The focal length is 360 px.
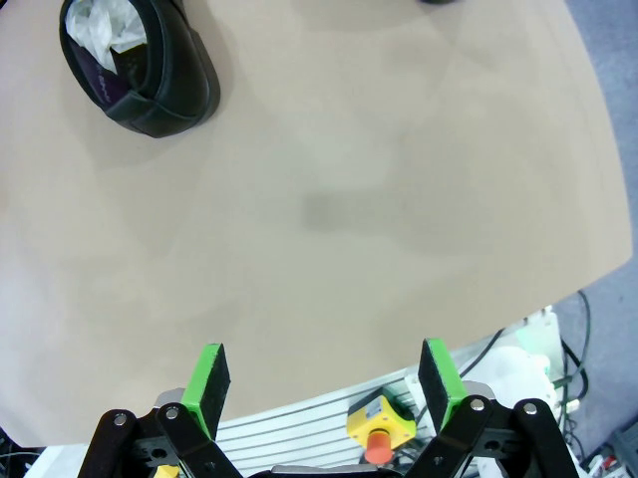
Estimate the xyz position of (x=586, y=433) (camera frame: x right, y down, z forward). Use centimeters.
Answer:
(152.0, 106.8, 145.0)

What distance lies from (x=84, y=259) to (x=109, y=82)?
0.216 metres

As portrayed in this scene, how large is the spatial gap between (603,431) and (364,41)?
2388mm

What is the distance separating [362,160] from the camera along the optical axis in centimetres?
27.5

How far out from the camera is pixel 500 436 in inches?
3.22

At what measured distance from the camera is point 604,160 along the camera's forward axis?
0.248 meters

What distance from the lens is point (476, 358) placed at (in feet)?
1.477

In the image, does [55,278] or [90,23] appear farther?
[55,278]

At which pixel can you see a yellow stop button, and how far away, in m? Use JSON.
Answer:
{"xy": [379, 425], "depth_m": 0.465}

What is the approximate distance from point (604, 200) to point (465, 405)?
29.4 centimetres

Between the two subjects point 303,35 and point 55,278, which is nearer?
point 303,35

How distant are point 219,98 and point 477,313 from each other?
29.2 centimetres

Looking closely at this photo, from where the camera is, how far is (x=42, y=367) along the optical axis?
41.2 centimetres

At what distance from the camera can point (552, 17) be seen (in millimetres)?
213

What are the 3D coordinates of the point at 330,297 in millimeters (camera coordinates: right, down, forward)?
(10, 45, 318)

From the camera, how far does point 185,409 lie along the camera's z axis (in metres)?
0.096

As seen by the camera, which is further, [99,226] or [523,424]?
[99,226]

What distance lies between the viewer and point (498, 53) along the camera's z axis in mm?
233

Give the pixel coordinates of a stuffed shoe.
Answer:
(141,70)
